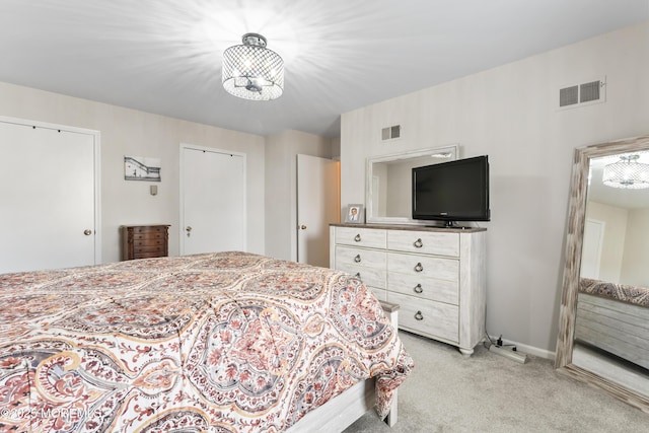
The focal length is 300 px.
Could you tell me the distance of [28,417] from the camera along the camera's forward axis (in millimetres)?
663

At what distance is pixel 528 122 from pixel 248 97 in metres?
2.26

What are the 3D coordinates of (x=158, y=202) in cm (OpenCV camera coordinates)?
(-213, -18, 381)

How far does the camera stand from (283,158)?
458 centimetres

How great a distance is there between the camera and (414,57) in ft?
7.91

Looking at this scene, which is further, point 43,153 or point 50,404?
point 43,153

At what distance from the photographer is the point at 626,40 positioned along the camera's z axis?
2.04 m

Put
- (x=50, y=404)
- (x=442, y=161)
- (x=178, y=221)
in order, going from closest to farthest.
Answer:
(x=50, y=404) < (x=442, y=161) < (x=178, y=221)

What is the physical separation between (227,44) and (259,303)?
2.00m

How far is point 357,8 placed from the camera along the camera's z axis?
6.01 ft

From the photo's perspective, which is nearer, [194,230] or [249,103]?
[249,103]

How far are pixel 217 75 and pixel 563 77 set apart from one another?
2.87 meters

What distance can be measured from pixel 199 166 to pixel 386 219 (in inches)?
107

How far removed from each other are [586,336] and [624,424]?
0.60 m

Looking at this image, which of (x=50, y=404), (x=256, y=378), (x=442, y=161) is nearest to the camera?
(x=50, y=404)

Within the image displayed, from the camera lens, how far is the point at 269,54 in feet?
6.52

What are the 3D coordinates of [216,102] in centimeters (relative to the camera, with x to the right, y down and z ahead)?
(-124, -130, 341)

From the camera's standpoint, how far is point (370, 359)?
1405 mm

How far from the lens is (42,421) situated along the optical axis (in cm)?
68

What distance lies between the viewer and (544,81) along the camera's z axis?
2.37 metres

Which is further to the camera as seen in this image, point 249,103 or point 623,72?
point 249,103

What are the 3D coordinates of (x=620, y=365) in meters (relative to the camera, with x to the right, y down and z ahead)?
(1.88, 0.95, 1.89)

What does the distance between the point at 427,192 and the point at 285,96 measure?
71.1 inches
